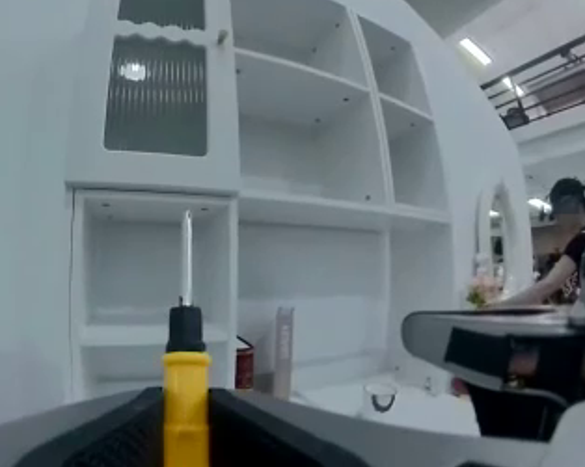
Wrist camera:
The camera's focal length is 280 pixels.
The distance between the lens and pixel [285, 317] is 63 cm.
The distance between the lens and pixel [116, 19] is 41 cm.
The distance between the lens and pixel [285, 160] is 89 cm.
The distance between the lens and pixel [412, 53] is 97 cm.
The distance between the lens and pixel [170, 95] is 46 cm.
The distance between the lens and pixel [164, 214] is 57 cm.
